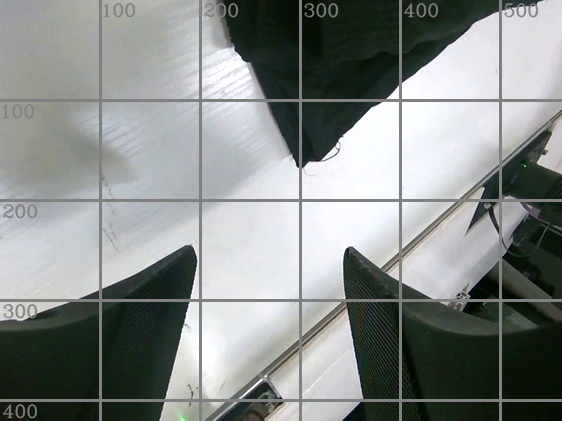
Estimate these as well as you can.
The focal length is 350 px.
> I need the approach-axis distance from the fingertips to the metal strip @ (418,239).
Around 7.3in
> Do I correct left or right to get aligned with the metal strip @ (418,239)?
Right
